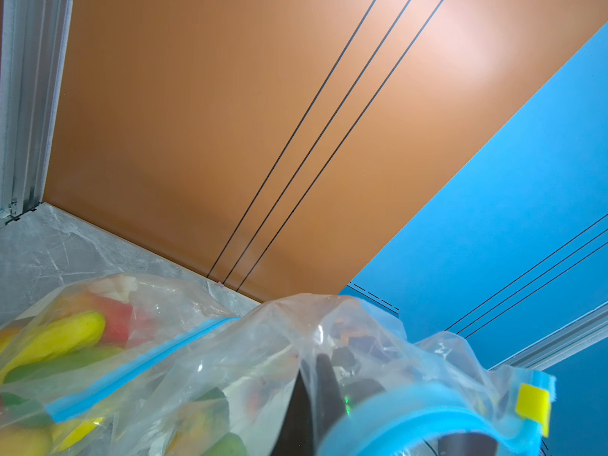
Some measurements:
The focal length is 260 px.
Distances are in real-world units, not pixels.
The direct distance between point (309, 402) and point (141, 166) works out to 50.8 cm.
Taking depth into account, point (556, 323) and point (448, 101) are 67.1 cm apart.
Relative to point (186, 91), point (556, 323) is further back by 25.1 cm.
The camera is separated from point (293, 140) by 43.4 cm.
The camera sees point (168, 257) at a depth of 56.8 cm.
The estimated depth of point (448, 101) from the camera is 39.0 cm.
